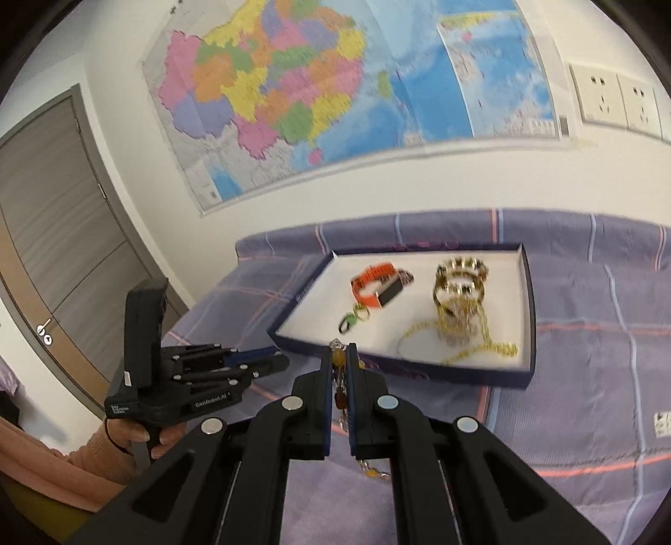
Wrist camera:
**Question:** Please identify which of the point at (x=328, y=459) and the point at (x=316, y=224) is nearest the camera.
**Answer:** The point at (x=328, y=459).

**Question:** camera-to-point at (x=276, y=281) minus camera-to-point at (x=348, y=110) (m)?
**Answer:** 0.132 meters.

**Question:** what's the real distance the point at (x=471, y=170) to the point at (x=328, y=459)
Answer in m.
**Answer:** 0.402 meters.

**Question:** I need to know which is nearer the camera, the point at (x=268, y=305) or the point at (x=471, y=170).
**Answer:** The point at (x=471, y=170).

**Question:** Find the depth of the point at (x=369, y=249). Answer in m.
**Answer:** 0.389 meters.

